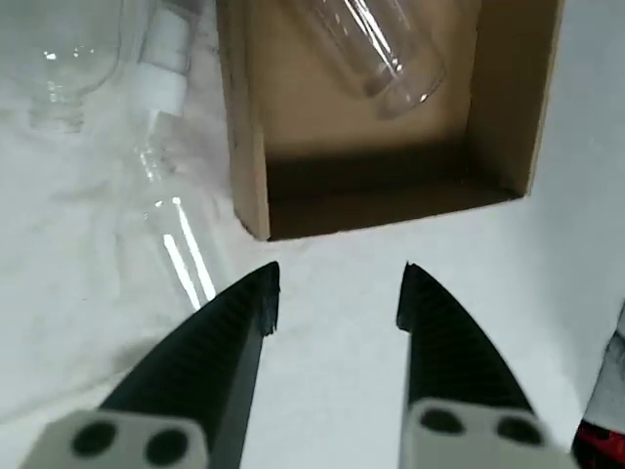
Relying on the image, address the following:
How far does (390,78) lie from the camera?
236 millimetres

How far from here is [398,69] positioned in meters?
0.236

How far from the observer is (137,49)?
19.5 cm

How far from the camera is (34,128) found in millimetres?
189

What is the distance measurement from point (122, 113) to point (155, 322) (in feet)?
0.344

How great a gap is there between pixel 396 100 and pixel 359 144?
0.032 metres

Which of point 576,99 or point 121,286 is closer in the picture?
point 121,286

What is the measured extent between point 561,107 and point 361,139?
14.6 cm

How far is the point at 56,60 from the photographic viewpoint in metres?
0.185

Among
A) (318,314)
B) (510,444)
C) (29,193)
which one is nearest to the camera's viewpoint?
(510,444)

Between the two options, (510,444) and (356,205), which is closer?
(510,444)

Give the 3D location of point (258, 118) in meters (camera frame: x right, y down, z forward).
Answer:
(-0.025, -0.045, 0.171)

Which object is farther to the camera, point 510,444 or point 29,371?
point 29,371

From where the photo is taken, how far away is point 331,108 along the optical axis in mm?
230

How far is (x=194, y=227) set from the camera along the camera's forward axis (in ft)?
0.738

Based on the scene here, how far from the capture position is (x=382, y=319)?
28.3 centimetres

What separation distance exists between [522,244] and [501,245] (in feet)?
0.062

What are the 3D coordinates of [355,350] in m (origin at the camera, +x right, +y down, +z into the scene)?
(0.022, 0.074, 0.282)

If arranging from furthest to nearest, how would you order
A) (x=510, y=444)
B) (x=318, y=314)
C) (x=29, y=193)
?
(x=318, y=314)
(x=29, y=193)
(x=510, y=444)

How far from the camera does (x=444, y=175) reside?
26.8 centimetres

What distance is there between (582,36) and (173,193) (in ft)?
0.880

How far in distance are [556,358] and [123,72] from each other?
1.190 ft

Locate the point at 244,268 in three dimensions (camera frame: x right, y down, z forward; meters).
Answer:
(-0.042, 0.018, 0.240)
